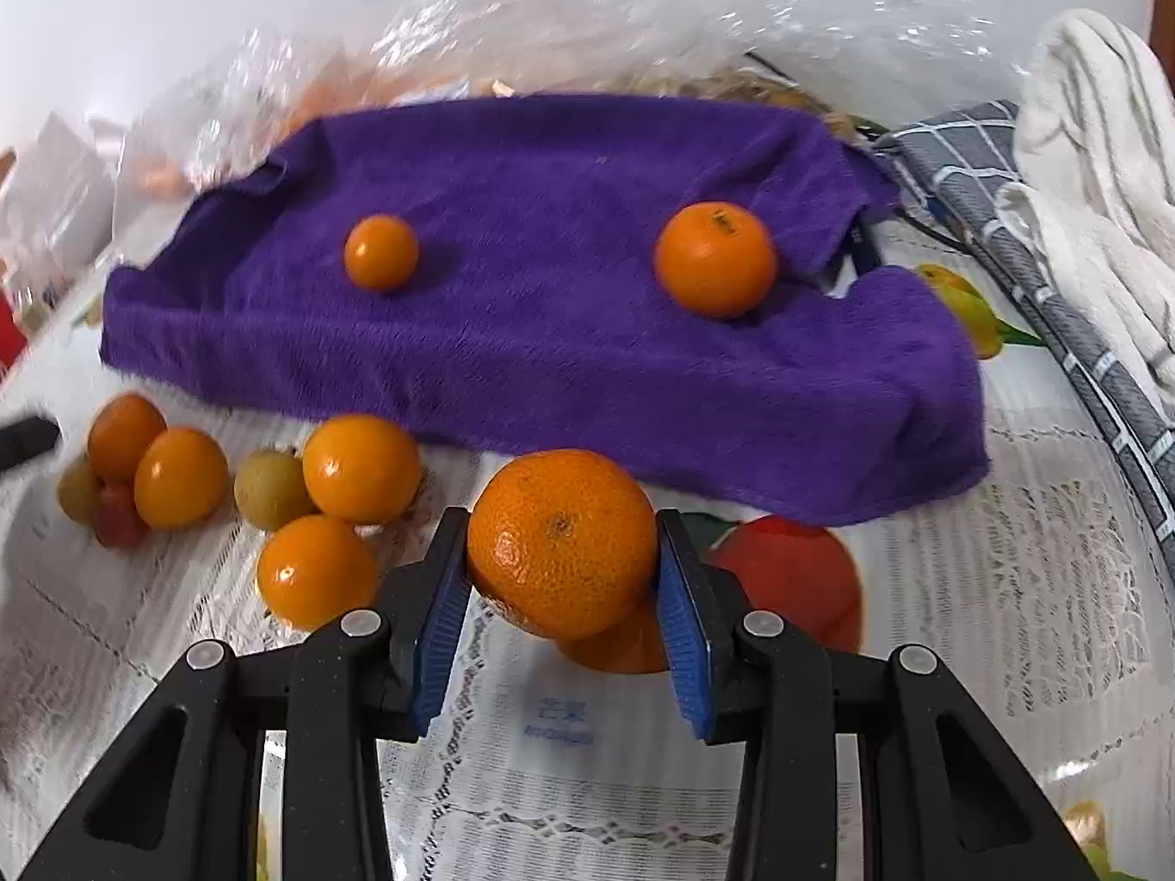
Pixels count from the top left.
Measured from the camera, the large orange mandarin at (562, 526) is 10 cm away.
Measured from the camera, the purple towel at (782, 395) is 12 cm away.
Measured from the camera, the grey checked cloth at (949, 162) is 21 cm away.
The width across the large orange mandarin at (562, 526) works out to 4 cm.
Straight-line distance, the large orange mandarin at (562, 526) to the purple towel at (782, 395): 7 cm.
